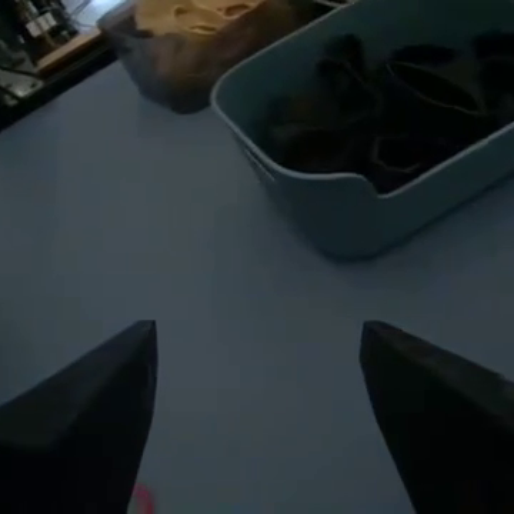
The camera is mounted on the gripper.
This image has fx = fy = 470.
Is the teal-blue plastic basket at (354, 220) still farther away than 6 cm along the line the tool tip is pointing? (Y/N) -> Y.
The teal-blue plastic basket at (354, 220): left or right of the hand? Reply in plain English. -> The teal-blue plastic basket at (354, 220) is positioned to the gripper's right.
